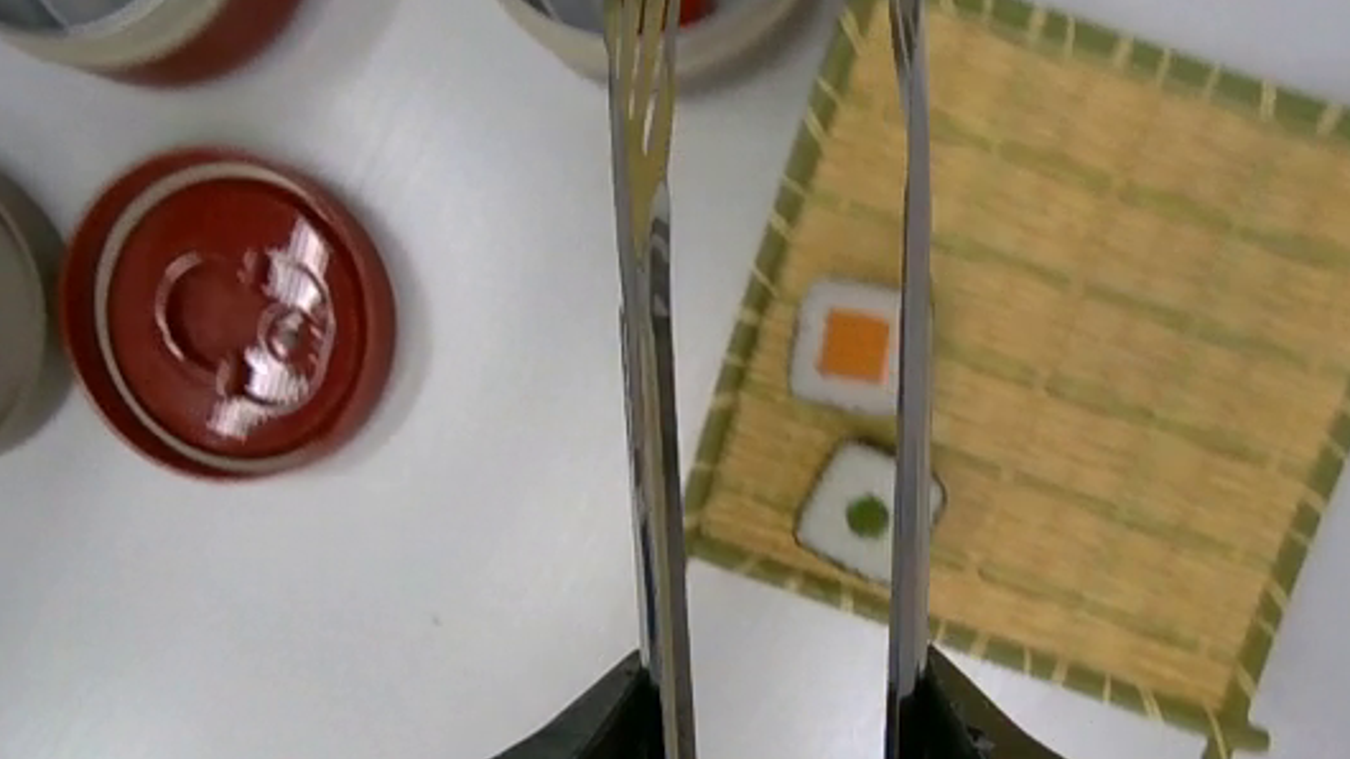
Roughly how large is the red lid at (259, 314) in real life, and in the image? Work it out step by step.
Physical size ≈ 12.1 cm
Edge pixels: (62, 314), (393, 314)
Size in the image = 393 − 62 = 331 px
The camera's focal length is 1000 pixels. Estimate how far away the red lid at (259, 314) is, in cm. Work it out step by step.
Distance from the camera = focal length × physical size / size in the image = 1000 × 12.1 / 331 = 36.6 cm
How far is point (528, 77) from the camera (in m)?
0.346
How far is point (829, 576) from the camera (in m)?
0.354
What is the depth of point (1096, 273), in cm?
33.9
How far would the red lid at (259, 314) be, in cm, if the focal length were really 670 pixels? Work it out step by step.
Distance from the camera = focal length × physical size / size in the image = 670 × 12.1 / 331 = 24.5 cm
